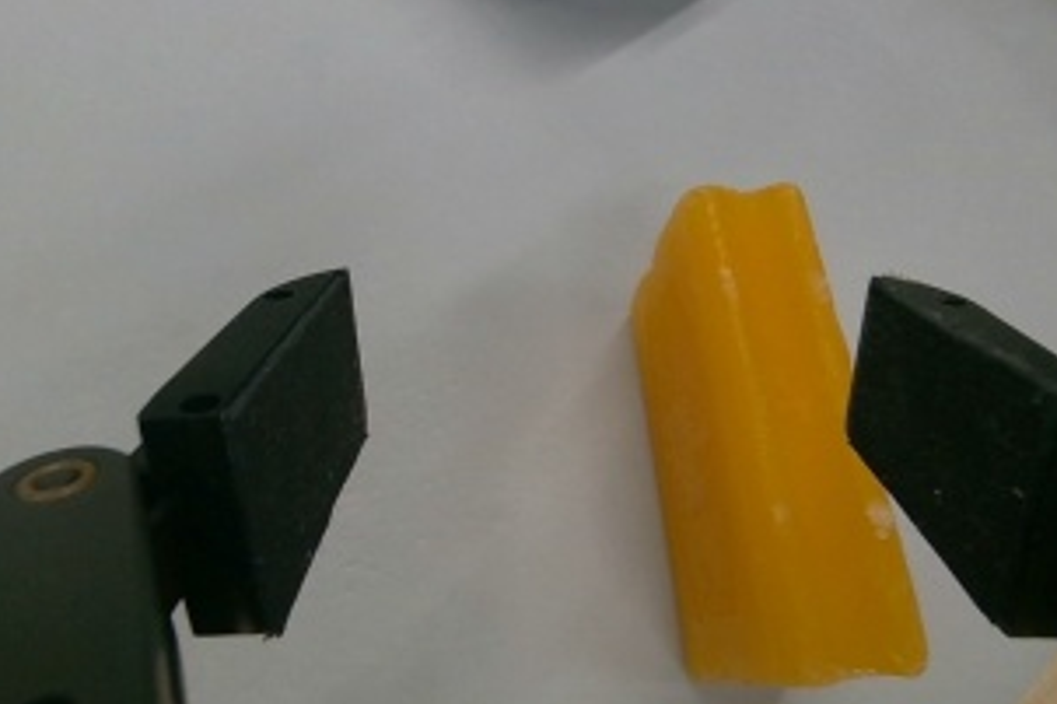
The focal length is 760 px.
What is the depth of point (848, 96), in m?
0.28
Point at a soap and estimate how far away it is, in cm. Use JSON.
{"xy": [796, 597], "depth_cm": 14.0}
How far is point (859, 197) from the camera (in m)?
0.27
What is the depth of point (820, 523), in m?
0.14
